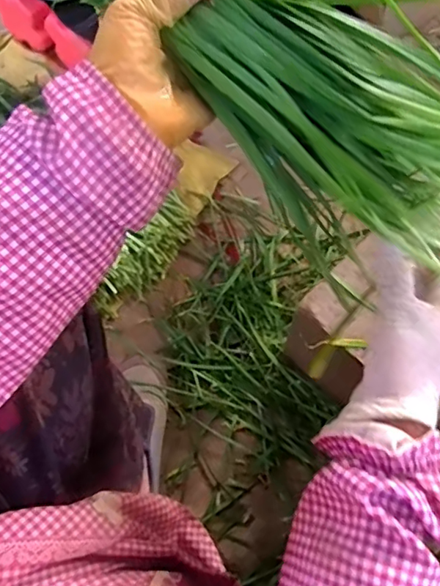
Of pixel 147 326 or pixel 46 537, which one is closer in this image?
pixel 46 537

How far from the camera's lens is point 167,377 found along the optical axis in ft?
2.40

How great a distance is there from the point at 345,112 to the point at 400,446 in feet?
0.62

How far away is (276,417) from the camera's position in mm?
708

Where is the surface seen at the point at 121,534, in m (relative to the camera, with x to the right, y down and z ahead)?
(-0.071, 0.174, 0.383)

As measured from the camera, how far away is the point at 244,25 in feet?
0.99

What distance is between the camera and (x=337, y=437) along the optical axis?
0.32m

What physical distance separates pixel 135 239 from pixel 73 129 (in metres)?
0.42

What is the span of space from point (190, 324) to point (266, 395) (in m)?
0.15

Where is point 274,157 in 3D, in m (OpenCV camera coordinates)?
(0.036, -0.089, 0.347)

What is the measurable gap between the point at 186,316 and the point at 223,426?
0.17 metres

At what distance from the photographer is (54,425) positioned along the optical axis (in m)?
0.38

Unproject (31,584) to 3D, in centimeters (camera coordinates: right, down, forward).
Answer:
(-12.4, 19.2, 35.2)

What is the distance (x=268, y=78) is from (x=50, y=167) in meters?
0.13

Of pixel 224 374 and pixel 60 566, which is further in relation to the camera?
pixel 224 374

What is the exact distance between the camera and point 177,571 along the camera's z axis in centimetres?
39.0

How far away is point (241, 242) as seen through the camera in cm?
81.8

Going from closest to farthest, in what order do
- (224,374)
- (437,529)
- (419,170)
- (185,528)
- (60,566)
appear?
(437,529), (419,170), (60,566), (185,528), (224,374)

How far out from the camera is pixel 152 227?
70.8 cm

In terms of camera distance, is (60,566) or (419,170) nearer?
(419,170)

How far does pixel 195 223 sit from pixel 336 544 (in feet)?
1.94

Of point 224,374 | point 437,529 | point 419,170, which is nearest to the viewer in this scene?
point 437,529

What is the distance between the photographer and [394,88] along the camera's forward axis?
0.30 metres
